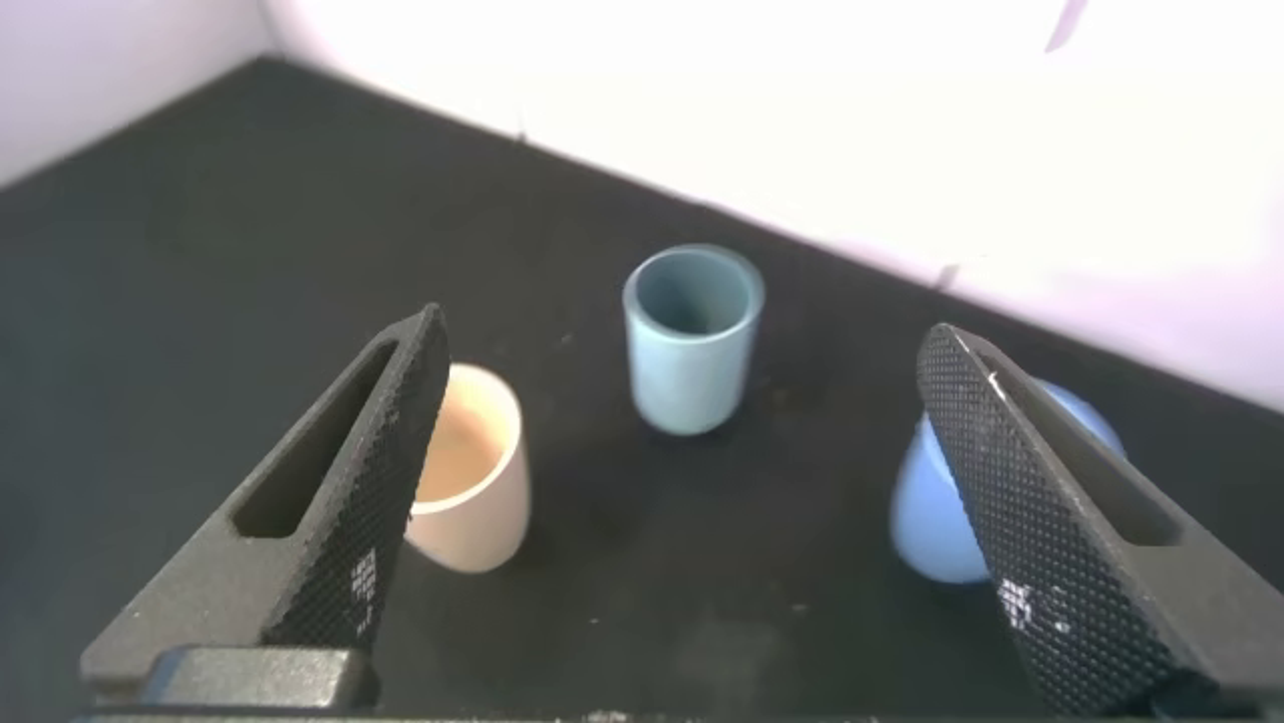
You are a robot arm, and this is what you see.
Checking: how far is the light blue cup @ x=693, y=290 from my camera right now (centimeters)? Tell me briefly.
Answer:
Looking through the camera, the light blue cup @ x=693, y=290 is about 39 centimeters away.
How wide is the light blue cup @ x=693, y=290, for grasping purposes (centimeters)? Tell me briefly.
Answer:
The width of the light blue cup @ x=693, y=290 is 7 centimeters.
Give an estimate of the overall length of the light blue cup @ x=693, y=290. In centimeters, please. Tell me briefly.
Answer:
The actual length of the light blue cup @ x=693, y=290 is close to 11 centimeters.
